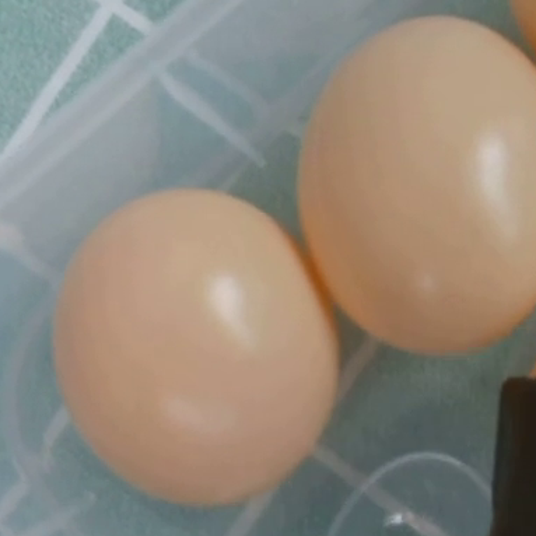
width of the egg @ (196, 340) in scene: 44 millimeters
